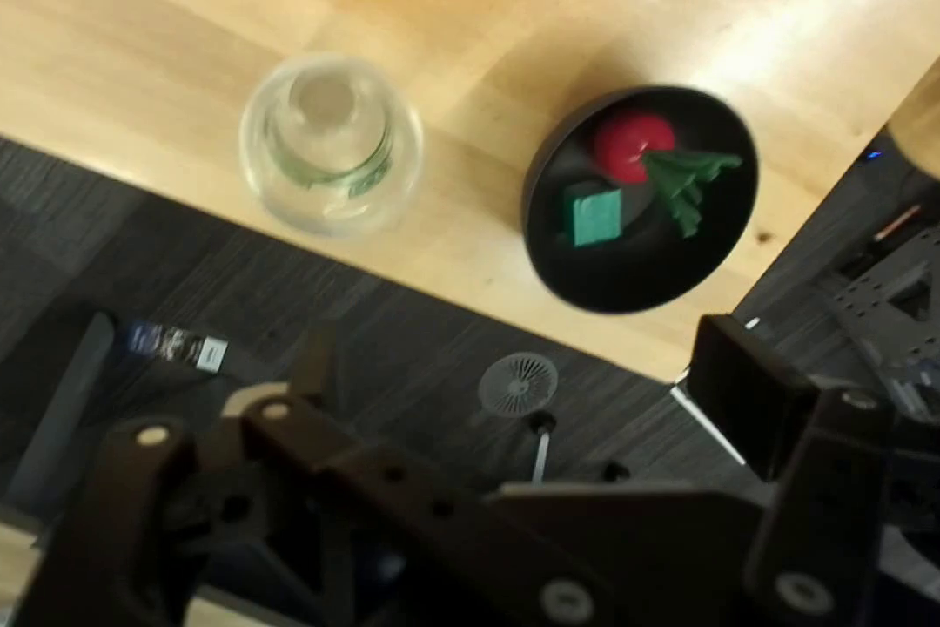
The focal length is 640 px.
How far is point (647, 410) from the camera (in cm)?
162.6
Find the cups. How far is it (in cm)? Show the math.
Pixel: (332, 144)
Edges: (266, 81), (392, 217)
Span in pixels = √((392 − 266)² + (217 − 81)²) = 185 px
True span ≈ 12.7 cm
Distance from the camera = focal length × true span / span in pixels = 640 × 12.7 / 185 = 43.9 cm
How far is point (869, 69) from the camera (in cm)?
46.9
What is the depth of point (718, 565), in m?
0.08
